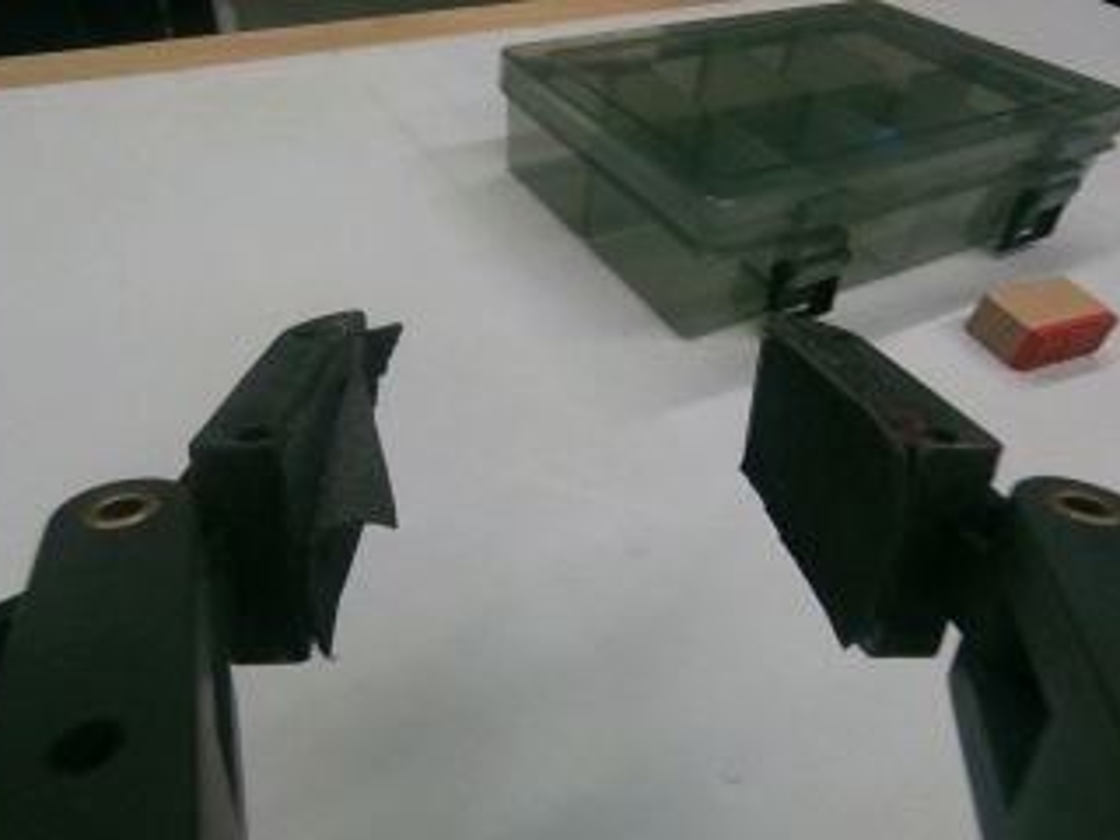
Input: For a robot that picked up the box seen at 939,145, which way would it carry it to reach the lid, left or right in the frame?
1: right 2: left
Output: 2
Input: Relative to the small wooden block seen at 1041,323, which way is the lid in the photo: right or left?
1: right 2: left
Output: 2
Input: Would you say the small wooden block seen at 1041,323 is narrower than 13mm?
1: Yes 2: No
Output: 2
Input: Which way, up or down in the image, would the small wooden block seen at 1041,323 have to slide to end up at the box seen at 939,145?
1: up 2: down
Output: 1
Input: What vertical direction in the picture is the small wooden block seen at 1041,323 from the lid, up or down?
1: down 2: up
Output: 1
